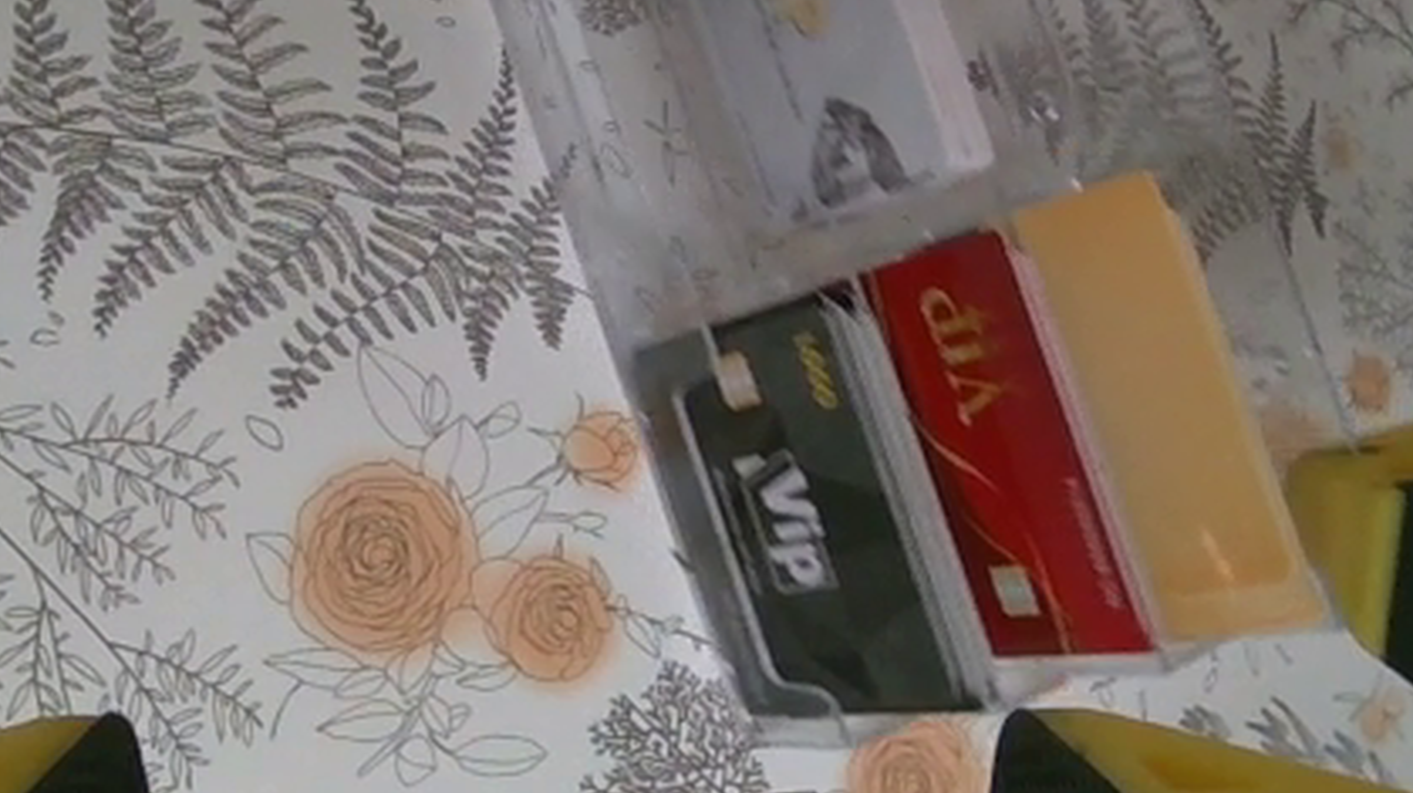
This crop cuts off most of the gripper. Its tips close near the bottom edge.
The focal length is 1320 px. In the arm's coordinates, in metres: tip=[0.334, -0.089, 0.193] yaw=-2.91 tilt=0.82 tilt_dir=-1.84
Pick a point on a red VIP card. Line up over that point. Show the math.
Red VIP card: pixel (1040, 541)
Spot straight below the gripper: (134, 683)
Gap right in the picture ~ 0.168 m
Gap up in the picture ~ 0.025 m
Picture right, in the arm's axes = (cos(yaw), sin(yaw)) = (cos(-2.91), sin(-2.91)) = (-0.973, -0.230)
Picture up, in the arm's axes = (-sin(yaw), cos(yaw)) = (0.230, -0.973)
Move = gap right * picture right + gap up * picture up = 0.168 * (-0.973, -0.230) + 0.025 * (0.230, -0.973) = (-0.158, -0.063) m
New position = tip + move = (0.334, -0.089) + (-0.158, -0.063) = (0.176, -0.152) m
Distance to move = sqrt((-0.158)**2 + (-0.063)**2) = 0.170 m
Lined up to begin with (within 0.02 m)? 0.170 >= 0.02, so no
